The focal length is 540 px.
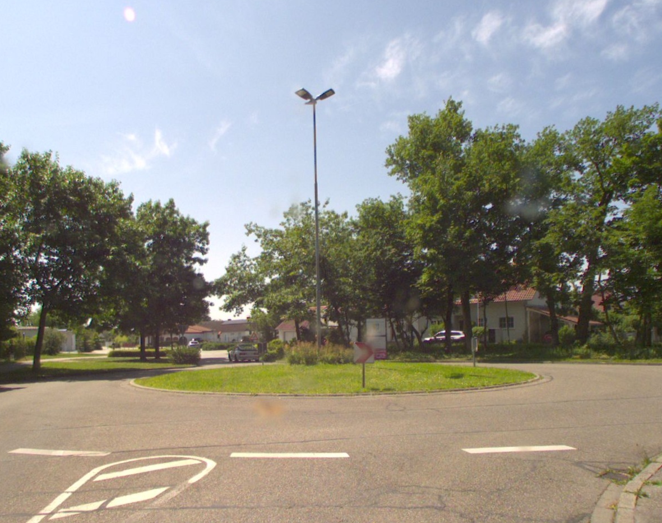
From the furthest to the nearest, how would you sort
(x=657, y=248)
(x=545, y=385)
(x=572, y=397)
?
(x=657, y=248)
(x=545, y=385)
(x=572, y=397)

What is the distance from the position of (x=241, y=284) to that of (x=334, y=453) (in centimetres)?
3477

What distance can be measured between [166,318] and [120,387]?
88.3 feet

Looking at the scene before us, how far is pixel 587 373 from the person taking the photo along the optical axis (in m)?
18.5

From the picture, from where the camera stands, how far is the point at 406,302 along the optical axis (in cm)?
3751

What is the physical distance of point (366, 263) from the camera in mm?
38820

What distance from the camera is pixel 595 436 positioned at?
798 cm

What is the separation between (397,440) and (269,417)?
288 cm

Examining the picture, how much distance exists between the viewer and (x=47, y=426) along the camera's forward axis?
884 cm

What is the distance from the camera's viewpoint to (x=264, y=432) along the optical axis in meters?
8.03

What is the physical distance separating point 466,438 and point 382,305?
1229 inches

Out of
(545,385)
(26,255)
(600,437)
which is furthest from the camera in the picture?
(26,255)

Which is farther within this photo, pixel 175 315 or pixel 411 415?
pixel 175 315

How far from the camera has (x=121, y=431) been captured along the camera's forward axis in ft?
27.0

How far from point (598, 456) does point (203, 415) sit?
6.41 metres

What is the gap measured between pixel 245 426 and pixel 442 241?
23.8 meters

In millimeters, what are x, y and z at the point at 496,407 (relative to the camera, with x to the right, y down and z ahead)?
(3117, 2801, 10721)

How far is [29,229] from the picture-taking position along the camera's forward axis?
23230 millimetres

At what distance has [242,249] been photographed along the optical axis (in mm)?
44334

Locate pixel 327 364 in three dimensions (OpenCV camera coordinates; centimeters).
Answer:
(-24, 342, 1815)

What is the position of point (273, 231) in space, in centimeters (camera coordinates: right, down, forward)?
(-485, -232, 4384)

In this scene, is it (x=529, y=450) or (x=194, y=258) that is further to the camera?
(x=194, y=258)
